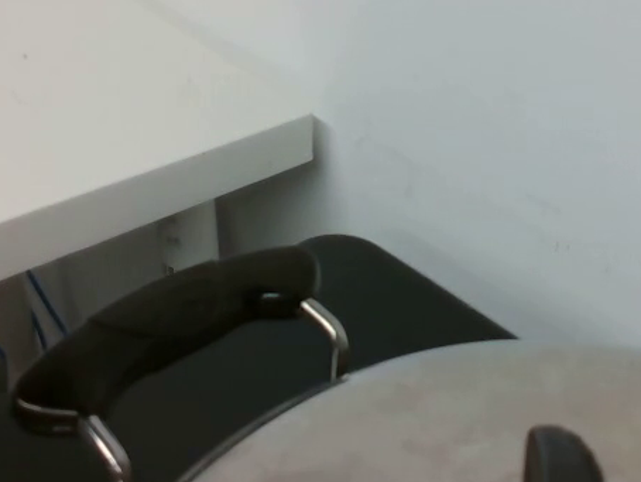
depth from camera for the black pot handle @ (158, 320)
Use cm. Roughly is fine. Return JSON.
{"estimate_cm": 20}
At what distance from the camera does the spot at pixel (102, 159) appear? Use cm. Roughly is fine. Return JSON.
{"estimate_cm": 47}
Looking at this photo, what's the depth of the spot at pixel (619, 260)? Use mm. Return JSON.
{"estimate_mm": 385}
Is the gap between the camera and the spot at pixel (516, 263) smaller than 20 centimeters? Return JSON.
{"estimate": false}
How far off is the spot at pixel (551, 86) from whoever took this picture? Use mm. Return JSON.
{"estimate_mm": 378}
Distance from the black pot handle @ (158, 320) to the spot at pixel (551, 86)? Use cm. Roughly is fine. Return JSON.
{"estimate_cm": 24}
